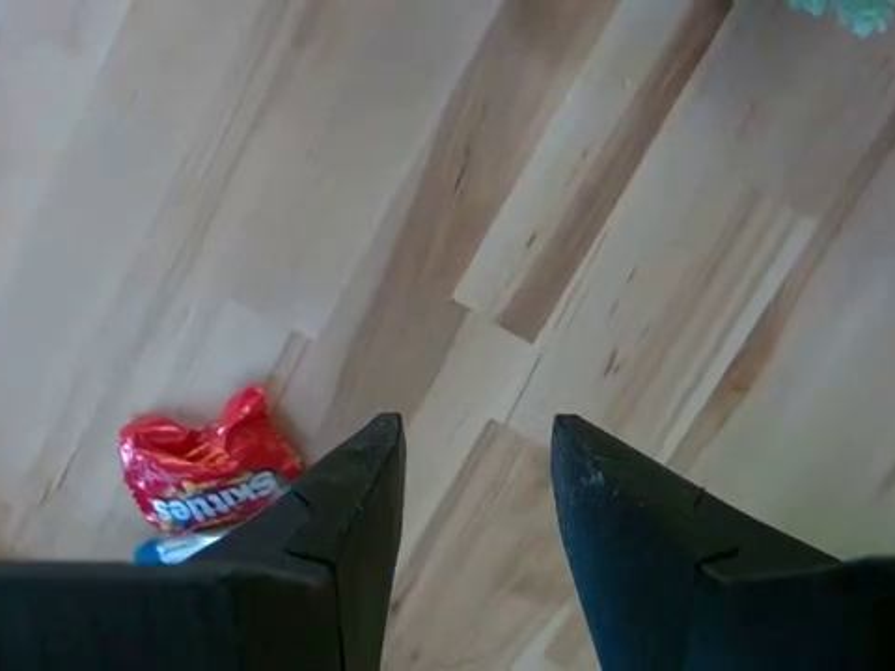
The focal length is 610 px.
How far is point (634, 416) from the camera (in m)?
0.290
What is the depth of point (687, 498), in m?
0.073
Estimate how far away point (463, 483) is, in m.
0.292
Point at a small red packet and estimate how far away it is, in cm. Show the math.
Position in the image: (207, 474)
Edge pixels: (129, 486), (285, 443)
Apparent span = √((285 - 129)² + (486 - 443)²) = 162 px
Actual span ≈ 7.4 cm
Distance = focal length · actual span / apparent span = 610 · 7.4 / 162 = 27.9 cm
